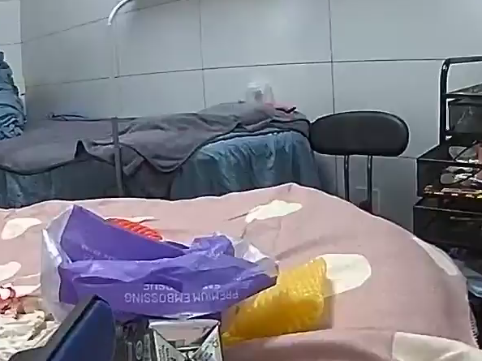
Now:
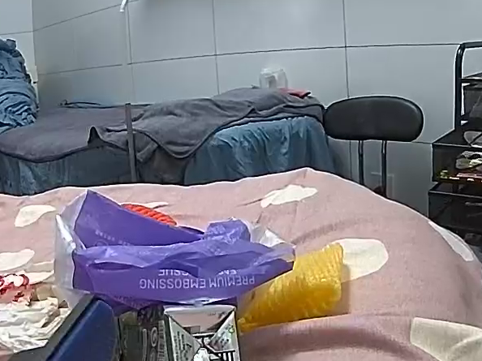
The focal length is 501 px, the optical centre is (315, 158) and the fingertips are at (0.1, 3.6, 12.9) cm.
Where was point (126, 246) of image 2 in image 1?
[111, 260]
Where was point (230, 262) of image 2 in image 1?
[213, 277]
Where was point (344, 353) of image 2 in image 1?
out of view
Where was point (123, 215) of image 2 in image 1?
[109, 229]
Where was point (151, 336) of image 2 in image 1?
[136, 349]
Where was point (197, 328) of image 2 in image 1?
[182, 341]
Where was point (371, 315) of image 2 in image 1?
[353, 329]
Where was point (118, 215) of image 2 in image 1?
[104, 229]
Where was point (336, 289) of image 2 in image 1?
[319, 303]
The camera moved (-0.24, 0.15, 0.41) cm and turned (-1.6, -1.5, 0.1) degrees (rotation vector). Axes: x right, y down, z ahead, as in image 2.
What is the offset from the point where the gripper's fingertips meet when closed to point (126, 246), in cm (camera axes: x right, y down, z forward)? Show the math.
Same point in image 1: (111, 260)
Lens distortion: too large to triangulate
Estimated depth ≈ 29.7 cm
Right of the camera ≈ -12.0 cm
Down from the camera ≈ 5.5 cm
From the fingertips = (right, down, depth) - fingertips = (-12.0, 5.5, 29.7) - (0.1, 3.6, 12.9) = (-12.1, 1.9, 16.8) cm
Would the fingertips close on that exact spot? no
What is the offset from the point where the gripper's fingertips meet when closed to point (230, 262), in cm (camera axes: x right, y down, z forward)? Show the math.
Same point in image 1: (213, 277)
Lens distortion: small
Without the rotation = (213, 277) rotated by (1.6, 1.5, -0.1) degrees = (227, 262)
Shift in x = 227 - 230 = -3 px, too small to triangulate
Estimated depth ≈ 29.6 cm
Right of the camera ≈ -5.2 cm
Down from the camera ≈ 6.3 cm
From the fingertips = (right, down, depth) - fingertips = (-5.2, 6.3, 29.6) - (0.1, 3.6, 12.9) = (-5.3, 2.7, 16.7) cm
Would the fingertips close on that exact spot? no
